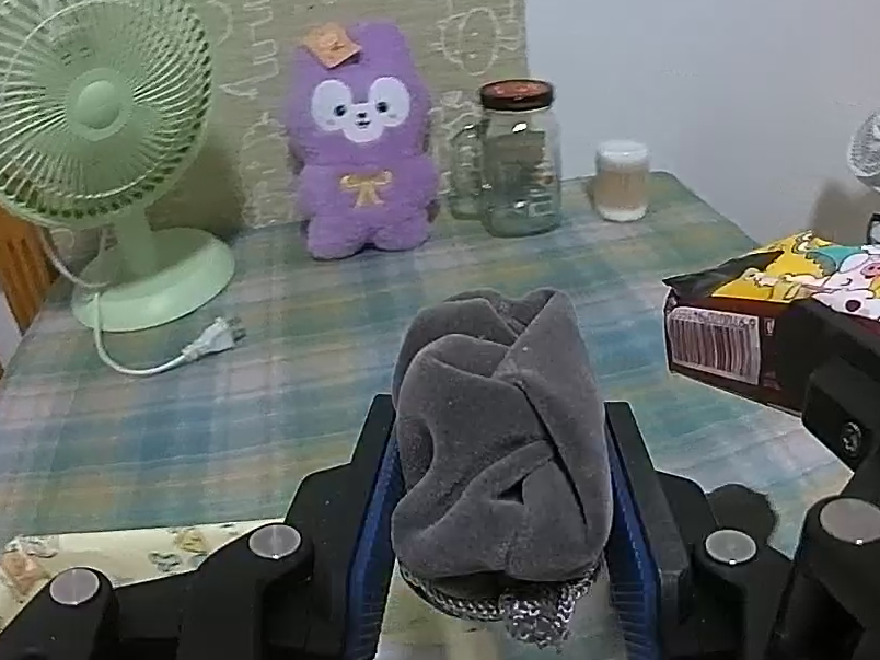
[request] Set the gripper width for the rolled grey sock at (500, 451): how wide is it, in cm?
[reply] Approx. 2.9cm
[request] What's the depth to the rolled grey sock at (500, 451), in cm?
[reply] Approx. 8.8cm
